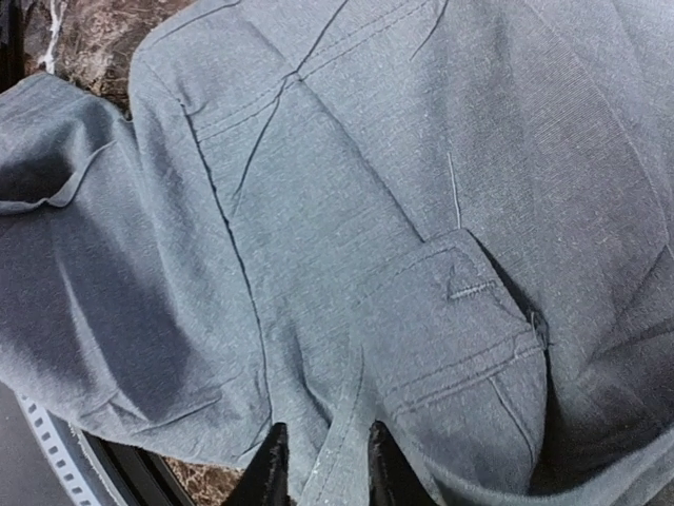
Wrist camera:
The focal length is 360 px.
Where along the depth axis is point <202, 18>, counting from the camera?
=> 14.0 cm, roughly.
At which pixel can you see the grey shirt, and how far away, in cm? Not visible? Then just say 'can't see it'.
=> <348, 210>, 12.7 cm
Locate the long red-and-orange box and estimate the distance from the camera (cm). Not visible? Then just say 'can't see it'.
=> can't see it
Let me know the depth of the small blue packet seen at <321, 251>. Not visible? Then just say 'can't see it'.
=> can't see it
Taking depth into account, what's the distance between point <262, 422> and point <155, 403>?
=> Best guess: 4.1 cm.
